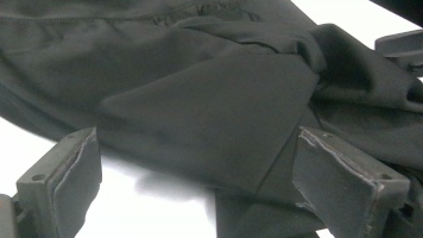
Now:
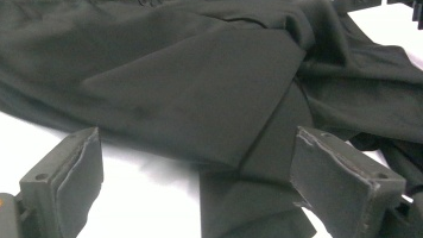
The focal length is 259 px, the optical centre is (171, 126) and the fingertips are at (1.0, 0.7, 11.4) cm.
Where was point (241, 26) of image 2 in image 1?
[255, 50]
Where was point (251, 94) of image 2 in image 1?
[266, 119]
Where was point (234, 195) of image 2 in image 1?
[250, 219]
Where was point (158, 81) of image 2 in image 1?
[176, 104]
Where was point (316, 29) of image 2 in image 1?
[328, 55]
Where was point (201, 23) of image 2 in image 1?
[216, 44]
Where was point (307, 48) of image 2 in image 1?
[319, 73]
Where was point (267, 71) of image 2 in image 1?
[281, 97]
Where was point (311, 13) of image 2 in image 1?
[323, 40]
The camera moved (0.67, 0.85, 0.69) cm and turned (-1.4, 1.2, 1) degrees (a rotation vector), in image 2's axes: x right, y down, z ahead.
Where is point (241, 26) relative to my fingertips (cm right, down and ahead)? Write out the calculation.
Same point in image 1: (255, 50)
Lens distortion: small
With the camera's turn undone = (255, 50) rotated by (1.4, -1.2, -1) degrees = (248, 42)
Disparity in y = 42 - 26 = 16 px
Pixels from centre = 42 - 126 = -84 px
Depth = (focal length * move down - pixels from centre * move ahead) / disparity = (259 * 0.85 - (-84) * 0.69) / 16 = (220.15 - (-57.96)) / 16 = 278.11 / 16 = 17.4 cm
Right of the camera = (x - centre x) * depth / focal length = (241 - 171) * 17.4 / 259 = 4.7 cm
Down from the camera = (y - centre y) * depth / focal length = (26 - 126) * 17.4 / 259 = -6.7 cm
Offset = (right, down, depth) - fingertips = (4.7, -6.7, 17.4) - (1.0, 0.7, 11.4) = (3.7, -7.4, 6.0) cm
Between the fingers? no
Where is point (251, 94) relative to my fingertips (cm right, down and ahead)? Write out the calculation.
Same point in image 1: (266, 119)
Lens distortion: small
With the camera's turn undone = (266, 119) rotated by (1.4, -1.2, -1) degrees = (260, 111)
Disparity in y = 111 - 94 = 17 px
Pixels from centre = 111 - 126 = -15 px
Depth = (focal length * move down - pixels from centre * move ahead) / disparity = (259 * 0.85 - (-15) * 0.69) / 17 = (220.15 - (-10.35)) / 17 = 230.5 / 17 = 13.6 cm
Right of the camera = (x - centre x) * depth / focal length = (251 - 171) * 13.6 / 259 = 4.2 cm
Down from the camera = (y - centre y) * depth / focal length = (94 - 126) * 13.6 / 259 = -1.7 cm
Offset = (right, down, depth) - fingertips = (4.2, -1.7, 13.6) - (1.0, 0.7, 11.4) = (3.2, -2.4, 2.2) cm
Between the fingers? no
